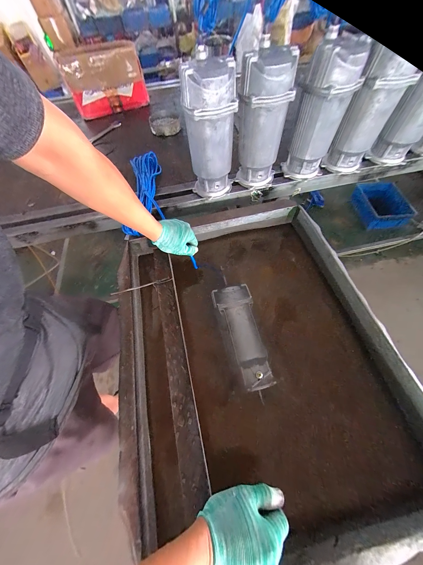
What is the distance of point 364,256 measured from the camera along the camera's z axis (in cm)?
146.9

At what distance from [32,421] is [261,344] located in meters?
0.47

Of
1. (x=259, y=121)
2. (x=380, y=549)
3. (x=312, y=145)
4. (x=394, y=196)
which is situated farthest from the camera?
(x=394, y=196)

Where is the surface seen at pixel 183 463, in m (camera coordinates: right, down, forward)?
(-0.051, 0.327, 0.349)

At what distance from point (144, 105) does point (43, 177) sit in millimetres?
899

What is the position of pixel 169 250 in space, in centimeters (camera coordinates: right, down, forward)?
(-10.8, -8.3, 50.2)

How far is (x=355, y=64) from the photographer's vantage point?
43.2cm

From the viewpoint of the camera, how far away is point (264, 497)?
0.28 m

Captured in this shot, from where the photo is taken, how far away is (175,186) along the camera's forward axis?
71.7 centimetres

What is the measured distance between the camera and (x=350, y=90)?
18.57 inches

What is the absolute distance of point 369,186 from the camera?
1507 millimetres

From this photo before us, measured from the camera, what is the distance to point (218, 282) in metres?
0.65

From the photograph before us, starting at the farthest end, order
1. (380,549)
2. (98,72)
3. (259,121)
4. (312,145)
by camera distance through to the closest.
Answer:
(98,72) → (312,145) → (259,121) → (380,549)

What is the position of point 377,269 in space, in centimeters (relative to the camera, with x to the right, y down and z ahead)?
(123.8, -9.8, 144.2)

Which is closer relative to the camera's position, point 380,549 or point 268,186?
point 380,549

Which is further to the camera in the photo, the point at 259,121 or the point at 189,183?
the point at 189,183

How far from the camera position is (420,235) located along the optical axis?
1.30 metres

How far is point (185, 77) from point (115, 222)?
1.404 ft

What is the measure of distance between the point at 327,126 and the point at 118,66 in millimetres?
996

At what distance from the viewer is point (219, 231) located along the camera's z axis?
650 millimetres

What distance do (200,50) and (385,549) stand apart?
956 millimetres

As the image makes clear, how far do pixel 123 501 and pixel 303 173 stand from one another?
938 mm

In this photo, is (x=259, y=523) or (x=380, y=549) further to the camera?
(x=380, y=549)
